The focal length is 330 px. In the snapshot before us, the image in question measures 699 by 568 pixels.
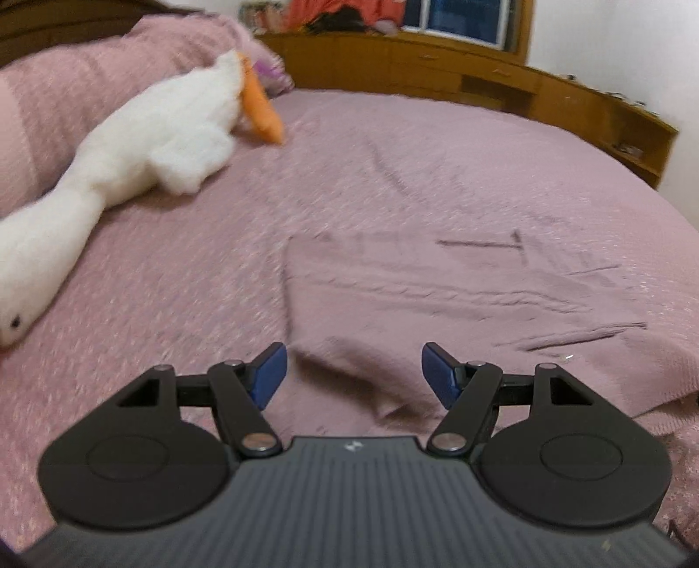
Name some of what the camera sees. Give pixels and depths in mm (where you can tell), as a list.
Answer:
- pillows (88, 65)
- white plush goose (130, 144): 390 mm

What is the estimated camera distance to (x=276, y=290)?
316 mm

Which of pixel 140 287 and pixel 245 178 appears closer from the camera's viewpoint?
pixel 140 287

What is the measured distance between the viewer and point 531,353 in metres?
0.258

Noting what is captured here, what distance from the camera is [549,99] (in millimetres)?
1944

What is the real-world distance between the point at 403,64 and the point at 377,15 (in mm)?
564

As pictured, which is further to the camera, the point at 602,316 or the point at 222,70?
the point at 222,70

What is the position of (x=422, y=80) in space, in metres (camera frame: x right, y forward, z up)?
(0.475, 2.010, 1.365)

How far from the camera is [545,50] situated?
2.062 meters

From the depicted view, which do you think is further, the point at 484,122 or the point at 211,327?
the point at 484,122

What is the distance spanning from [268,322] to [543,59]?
3233mm

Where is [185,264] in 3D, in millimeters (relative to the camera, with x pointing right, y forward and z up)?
(-196, 338, 8)

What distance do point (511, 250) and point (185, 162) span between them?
19.60 inches

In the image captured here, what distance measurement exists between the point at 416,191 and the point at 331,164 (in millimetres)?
179

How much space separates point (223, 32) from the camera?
2.589ft

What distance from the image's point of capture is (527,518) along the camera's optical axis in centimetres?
3.7

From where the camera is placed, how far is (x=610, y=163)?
38.37 inches

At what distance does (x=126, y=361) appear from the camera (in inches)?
8.86
